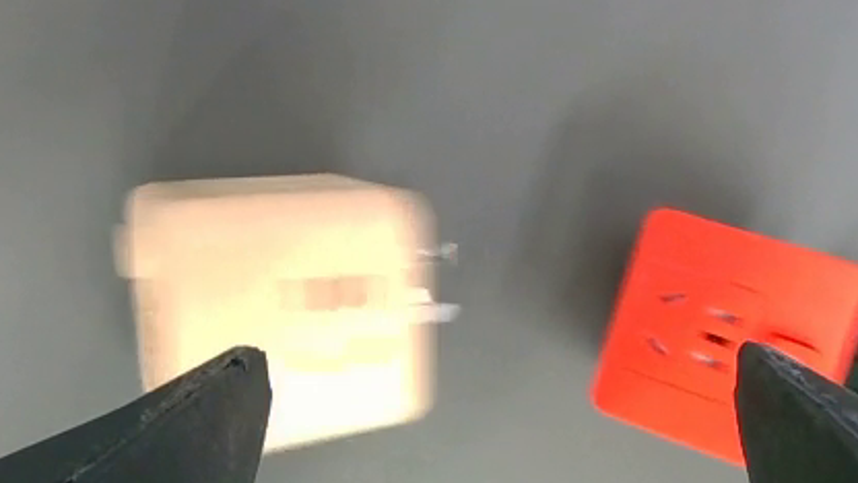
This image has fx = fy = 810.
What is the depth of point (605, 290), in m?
0.268
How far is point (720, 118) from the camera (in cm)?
27.2
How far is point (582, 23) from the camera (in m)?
0.248
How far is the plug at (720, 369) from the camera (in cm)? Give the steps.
True size ≈ 5.9 cm
Endpoints: (693, 449), (766, 238)
Size in pixels = sqrt((766 - 693)^2 + (449 - 238)^2) = 223 px
Depth = focal length * true size / size in pixels = 810 * 5.9 / 223 = 21.4 cm
